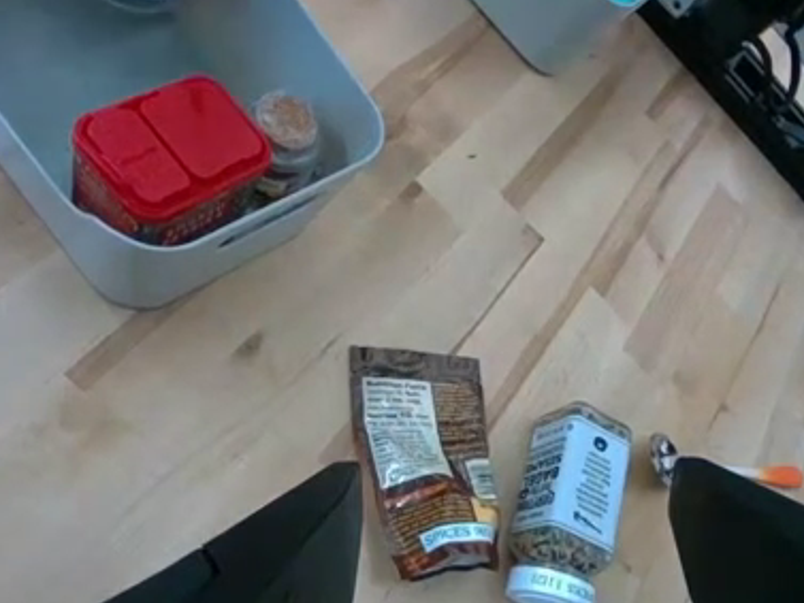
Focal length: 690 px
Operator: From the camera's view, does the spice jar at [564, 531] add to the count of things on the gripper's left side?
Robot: No
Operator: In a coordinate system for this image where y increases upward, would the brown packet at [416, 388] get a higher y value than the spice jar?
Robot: Yes
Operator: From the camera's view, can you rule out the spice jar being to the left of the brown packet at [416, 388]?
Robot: Yes
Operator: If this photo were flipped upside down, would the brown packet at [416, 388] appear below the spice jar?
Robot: Yes
